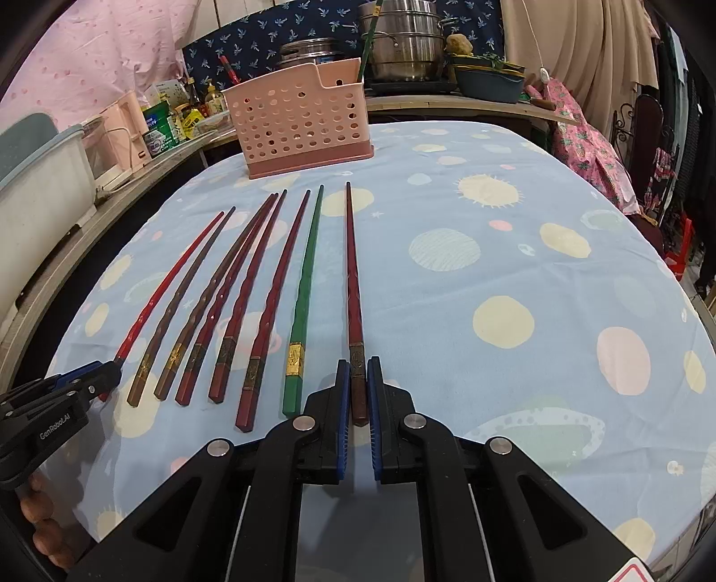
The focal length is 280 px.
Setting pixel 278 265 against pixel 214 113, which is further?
pixel 214 113

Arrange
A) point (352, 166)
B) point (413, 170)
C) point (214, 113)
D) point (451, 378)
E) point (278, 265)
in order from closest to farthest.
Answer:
point (451, 378)
point (278, 265)
point (413, 170)
point (352, 166)
point (214, 113)

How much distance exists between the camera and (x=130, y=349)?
16.3 centimetres

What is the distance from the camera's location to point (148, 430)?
0.116 metres

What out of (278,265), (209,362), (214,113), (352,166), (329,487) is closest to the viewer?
(329,487)

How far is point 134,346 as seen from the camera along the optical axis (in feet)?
0.540

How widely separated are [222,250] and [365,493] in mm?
226

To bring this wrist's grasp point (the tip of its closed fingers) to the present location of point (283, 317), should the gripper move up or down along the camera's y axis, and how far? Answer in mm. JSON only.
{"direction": "up", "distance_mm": 27}

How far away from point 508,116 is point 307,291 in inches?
32.54

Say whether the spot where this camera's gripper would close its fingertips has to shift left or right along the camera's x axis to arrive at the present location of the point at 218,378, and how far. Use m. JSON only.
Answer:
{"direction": "left", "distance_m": 0.079}

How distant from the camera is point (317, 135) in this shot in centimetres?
31.3

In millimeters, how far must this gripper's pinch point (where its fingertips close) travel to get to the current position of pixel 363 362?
7

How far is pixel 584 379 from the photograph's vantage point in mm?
101

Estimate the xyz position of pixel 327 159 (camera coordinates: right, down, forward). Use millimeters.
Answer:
(-44, -190, 338)

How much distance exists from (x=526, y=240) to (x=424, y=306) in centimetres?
10.4

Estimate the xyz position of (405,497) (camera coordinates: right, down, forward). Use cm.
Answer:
(1.8, 7.7, 8.7)

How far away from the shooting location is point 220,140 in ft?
1.945

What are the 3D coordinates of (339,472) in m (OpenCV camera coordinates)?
(-0.005, 0.043, 0.060)

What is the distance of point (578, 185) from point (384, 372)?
325mm

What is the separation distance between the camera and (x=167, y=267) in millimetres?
233

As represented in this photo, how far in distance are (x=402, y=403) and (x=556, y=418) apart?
7.8cm

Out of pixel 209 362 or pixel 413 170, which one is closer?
pixel 209 362

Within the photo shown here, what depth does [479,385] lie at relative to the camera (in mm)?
114

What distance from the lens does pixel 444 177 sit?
260 mm

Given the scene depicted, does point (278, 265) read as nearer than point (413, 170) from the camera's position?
Yes

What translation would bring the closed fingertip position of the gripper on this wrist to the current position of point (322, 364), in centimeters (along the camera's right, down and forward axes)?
(-2.0, -0.4, 0.7)

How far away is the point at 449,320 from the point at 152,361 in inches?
7.74
